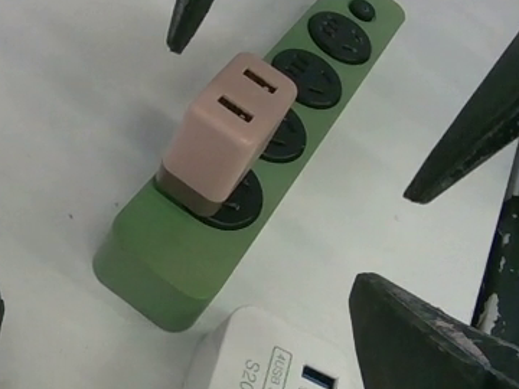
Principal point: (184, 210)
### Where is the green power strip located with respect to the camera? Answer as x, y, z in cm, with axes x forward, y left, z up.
(21.7, 0.6, -1.6)

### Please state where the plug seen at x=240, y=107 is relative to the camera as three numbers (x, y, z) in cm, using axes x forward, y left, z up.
(20.1, -1.8, 3.4)

